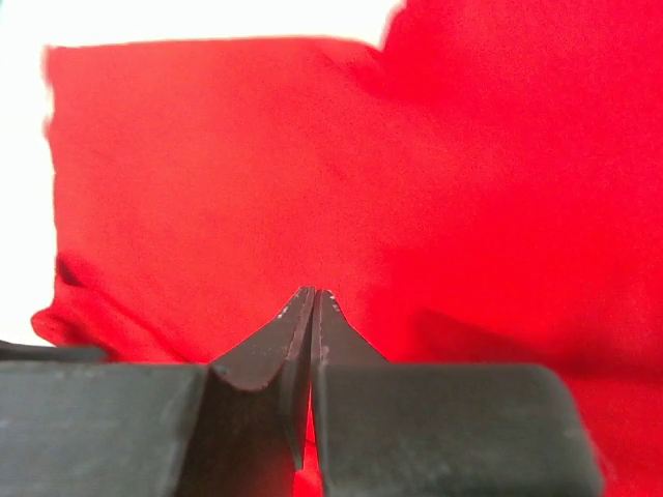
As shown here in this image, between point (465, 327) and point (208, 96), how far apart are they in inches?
7.36

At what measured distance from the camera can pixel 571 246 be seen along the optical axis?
15.5cm

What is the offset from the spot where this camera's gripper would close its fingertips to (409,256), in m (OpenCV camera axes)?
(0.042, -0.016, 0.039)

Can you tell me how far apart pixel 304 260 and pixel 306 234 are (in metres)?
0.014

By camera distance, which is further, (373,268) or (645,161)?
(373,268)

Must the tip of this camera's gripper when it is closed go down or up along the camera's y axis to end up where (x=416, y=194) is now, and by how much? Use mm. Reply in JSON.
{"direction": "up", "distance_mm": 44}

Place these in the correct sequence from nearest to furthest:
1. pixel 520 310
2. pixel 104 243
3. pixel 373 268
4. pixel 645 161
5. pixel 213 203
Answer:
pixel 645 161
pixel 520 310
pixel 373 268
pixel 213 203
pixel 104 243

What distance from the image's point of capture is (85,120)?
296 millimetres

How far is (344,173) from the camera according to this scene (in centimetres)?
19.9

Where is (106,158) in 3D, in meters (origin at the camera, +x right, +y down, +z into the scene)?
(-0.163, -0.069, 0.291)

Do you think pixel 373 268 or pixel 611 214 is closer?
pixel 611 214

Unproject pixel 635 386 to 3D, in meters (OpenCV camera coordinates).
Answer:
(0.113, 0.049, 0.149)

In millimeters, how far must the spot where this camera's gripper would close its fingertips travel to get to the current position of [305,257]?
68

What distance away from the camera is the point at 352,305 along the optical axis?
20.5cm

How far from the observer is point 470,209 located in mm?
172

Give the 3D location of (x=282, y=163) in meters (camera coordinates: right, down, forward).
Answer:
(-0.026, -0.049, 0.215)

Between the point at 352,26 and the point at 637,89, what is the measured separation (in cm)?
12.6

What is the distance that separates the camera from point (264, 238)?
0.745ft

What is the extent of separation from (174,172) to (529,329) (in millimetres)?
220

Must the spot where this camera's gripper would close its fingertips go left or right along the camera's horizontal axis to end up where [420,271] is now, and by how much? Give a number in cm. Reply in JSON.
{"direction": "right", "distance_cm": 4.7}

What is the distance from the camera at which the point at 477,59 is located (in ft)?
0.528

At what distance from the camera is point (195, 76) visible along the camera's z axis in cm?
23.5

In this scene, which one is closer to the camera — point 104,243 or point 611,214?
point 611,214

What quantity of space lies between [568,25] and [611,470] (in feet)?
0.546

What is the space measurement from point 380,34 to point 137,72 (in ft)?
0.546

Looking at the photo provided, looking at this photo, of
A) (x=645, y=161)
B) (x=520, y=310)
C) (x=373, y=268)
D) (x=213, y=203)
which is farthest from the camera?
(x=213, y=203)

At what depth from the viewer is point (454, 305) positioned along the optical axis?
18.2cm
